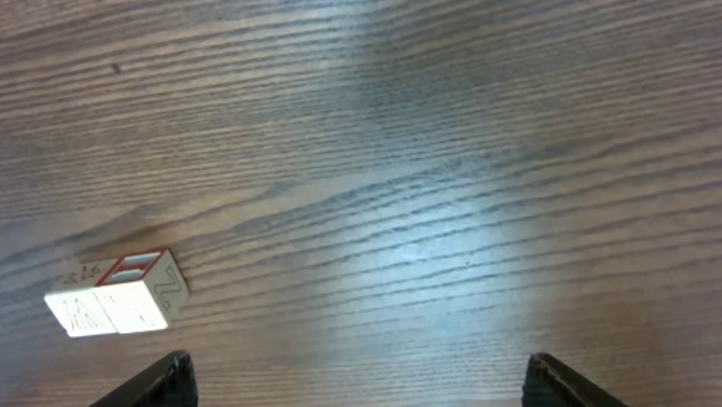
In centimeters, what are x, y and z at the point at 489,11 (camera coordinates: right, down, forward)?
(4.9, -7.3, 18.2)

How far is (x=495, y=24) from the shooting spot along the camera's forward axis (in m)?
0.185

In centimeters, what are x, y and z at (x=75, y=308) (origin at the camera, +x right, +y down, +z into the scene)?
(-14.8, 5.5, 24.5)

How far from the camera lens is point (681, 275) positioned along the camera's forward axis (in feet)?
0.745

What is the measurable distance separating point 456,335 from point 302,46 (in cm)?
16.9

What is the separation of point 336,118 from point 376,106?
0.018 metres

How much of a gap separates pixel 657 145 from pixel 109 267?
0.272 metres

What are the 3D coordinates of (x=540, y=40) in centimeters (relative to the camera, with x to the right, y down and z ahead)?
(6.9, -6.3, 18.5)

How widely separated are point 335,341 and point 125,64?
0.179 m

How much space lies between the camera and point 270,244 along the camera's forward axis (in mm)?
247

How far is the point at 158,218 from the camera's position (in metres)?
0.248

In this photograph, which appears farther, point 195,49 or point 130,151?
point 130,151

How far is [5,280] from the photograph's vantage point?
0.283 meters

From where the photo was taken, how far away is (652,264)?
0.226 metres

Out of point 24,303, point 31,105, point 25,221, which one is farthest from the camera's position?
point 24,303

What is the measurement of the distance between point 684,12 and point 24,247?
1.108ft

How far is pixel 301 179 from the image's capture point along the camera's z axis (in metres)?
0.226

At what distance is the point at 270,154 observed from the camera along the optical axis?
0.729 feet

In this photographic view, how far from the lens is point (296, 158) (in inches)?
8.72

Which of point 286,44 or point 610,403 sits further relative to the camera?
point 286,44

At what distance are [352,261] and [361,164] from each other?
0.055 meters

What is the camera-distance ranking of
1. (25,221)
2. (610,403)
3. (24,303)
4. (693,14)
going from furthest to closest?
1. (24,303)
2. (25,221)
3. (693,14)
4. (610,403)

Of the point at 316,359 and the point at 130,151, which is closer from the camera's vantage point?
the point at 130,151
